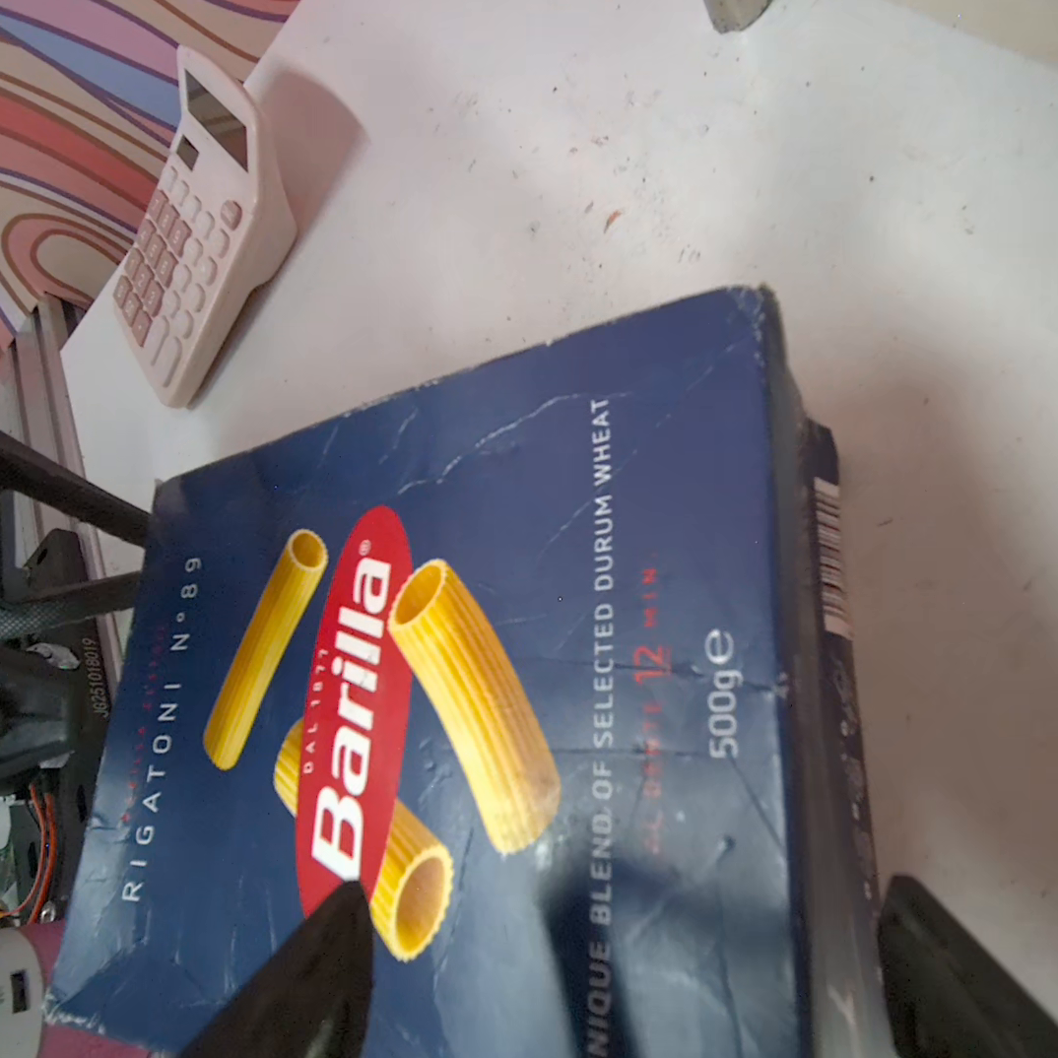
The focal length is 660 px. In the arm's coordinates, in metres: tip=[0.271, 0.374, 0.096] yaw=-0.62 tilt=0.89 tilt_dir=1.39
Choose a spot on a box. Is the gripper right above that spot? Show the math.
Box: at (642, 976)
Spot straight below the gripper: (636, 902)
Offset right in the image ≈ 0.001 m
Offset up in the image ≈ -0.009 m
Image right, in the arm's axes = (cos(yaw), sin(yaw)) = (cos(-0.62), sin(-0.62)) = (0.814, -0.581)
Image up, in the arm's axes = (-sin(yaw), cos(yaw)) = (0.581, 0.814)
Move = offset right × image right + offset up × image up = 0.001 × (0.814, -0.581) + (-0.009) × (0.581, 0.814) = (-0.004, -0.008) m
Goal = tip + move = (0.271, 0.374) + (-0.004, -0.008) = (0.267, 0.366) m
Distance to move = √((-0.004)² + (-0.008)²) = 0.009 m
Lined up (within 0.02 m)? 0.009 < 0.02, so yes
